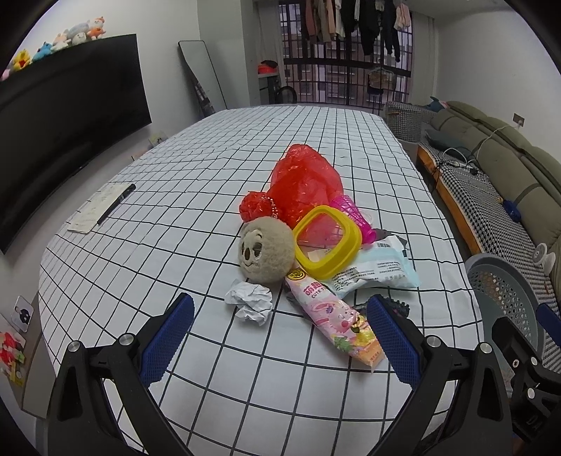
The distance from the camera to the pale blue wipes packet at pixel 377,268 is 19.1 centimeters.
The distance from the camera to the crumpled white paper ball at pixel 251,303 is 18.1 centimeters.
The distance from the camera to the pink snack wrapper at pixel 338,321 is 16.6 centimeters.
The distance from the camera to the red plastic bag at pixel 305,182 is 22.4 centimeters.
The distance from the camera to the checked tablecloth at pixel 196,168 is 45.1 centimeters.
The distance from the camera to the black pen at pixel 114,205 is 37.1 centimeters.
